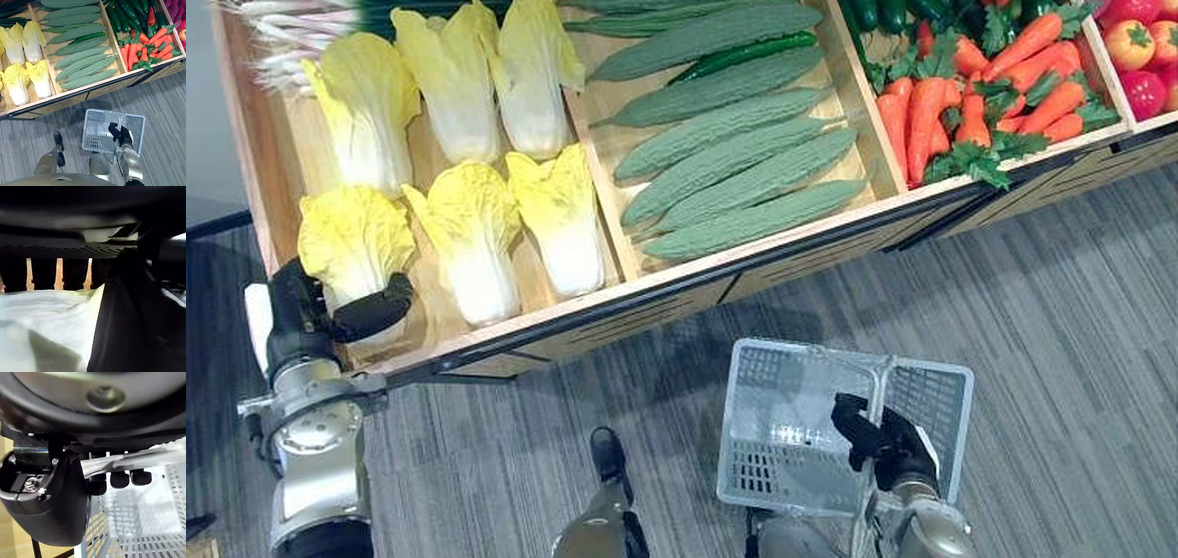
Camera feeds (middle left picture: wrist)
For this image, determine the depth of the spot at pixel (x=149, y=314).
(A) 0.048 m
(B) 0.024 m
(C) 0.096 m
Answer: (A) 0.048 m
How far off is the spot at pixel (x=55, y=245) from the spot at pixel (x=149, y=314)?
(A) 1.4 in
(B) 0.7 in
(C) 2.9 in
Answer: (A) 1.4 in
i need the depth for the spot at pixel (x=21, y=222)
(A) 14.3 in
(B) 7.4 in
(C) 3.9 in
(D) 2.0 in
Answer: (D) 2.0 in
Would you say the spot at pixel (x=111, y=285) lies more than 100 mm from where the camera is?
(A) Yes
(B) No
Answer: (B) No
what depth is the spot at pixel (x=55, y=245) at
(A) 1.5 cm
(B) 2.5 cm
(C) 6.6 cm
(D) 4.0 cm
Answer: (C) 6.6 cm
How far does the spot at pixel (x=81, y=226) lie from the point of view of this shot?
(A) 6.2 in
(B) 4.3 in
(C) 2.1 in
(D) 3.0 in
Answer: (C) 2.1 in
